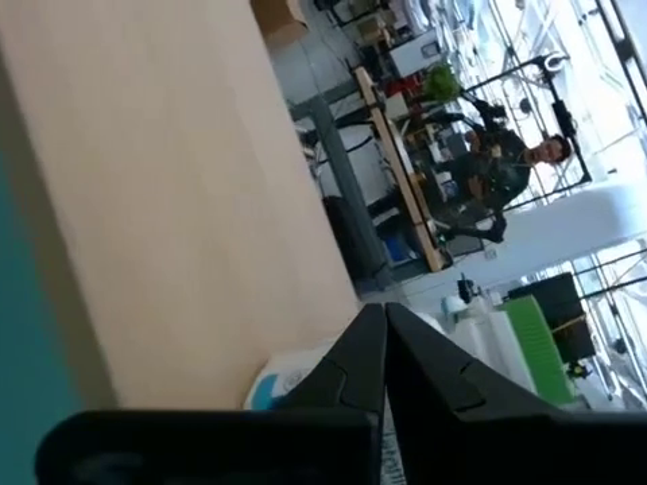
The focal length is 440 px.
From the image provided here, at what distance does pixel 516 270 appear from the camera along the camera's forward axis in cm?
311.6

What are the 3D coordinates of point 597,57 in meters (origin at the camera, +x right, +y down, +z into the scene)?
(1.980, -1.338, 3.076)

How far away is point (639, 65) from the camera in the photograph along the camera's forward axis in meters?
2.96

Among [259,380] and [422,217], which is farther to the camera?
[422,217]

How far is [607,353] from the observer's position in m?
3.14

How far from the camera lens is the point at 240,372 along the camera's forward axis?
14.2cm

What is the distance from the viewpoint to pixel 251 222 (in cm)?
18.5

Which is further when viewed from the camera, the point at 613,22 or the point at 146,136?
the point at 613,22

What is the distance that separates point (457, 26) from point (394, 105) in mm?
1539

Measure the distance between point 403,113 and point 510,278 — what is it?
154.1 cm

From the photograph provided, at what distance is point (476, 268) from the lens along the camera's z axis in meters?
3.20

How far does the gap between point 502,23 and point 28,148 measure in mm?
3906

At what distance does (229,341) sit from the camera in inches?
5.60

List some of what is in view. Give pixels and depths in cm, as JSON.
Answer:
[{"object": "person", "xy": [507, 160], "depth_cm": 270.6}]

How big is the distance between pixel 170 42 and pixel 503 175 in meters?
2.82

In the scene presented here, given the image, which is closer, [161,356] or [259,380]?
[161,356]

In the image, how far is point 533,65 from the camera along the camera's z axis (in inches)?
126.27

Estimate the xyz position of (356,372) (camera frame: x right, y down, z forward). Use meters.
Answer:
(0.005, 0.021, 0.069)
